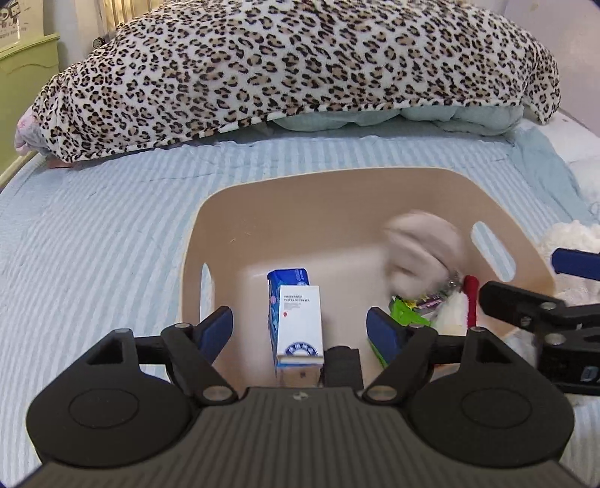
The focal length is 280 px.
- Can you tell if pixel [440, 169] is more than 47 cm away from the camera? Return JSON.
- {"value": false}
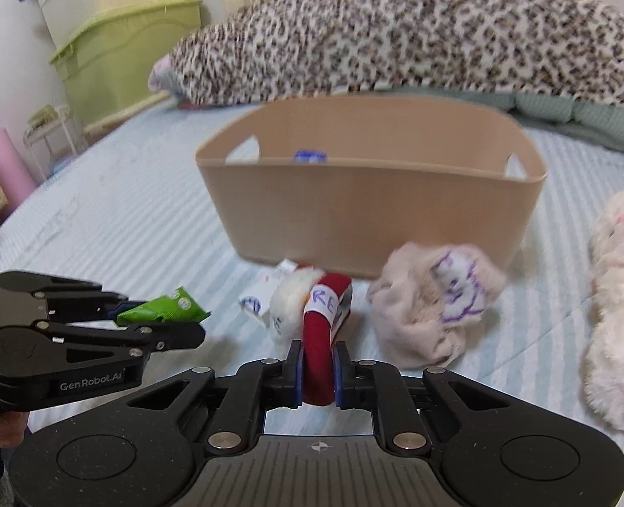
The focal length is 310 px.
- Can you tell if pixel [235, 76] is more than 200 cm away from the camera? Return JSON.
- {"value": false}
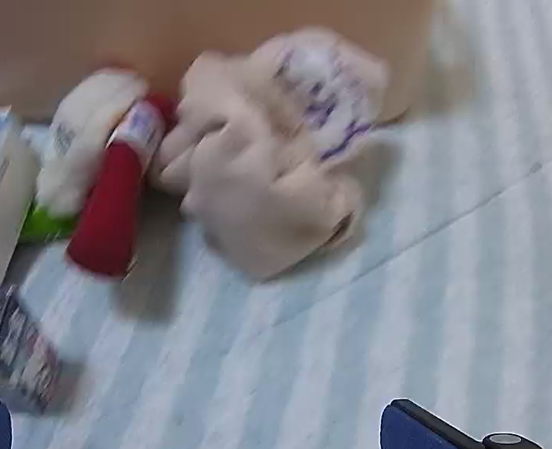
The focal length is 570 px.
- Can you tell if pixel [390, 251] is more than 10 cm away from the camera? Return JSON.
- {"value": true}
